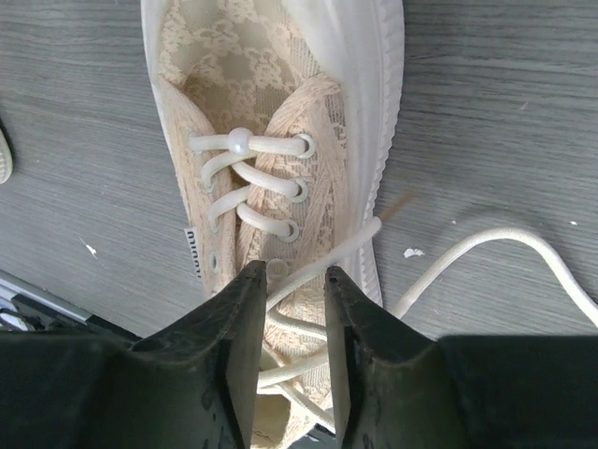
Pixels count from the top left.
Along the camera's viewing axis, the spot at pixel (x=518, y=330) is 194 mm out.
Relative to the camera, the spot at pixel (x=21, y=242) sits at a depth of 411 mm.
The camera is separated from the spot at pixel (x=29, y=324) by 482 mm.
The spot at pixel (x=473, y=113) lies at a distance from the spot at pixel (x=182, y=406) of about 145 mm.
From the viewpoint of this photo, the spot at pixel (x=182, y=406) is 53 mm away.
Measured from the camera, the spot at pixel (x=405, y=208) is 187 mm away.
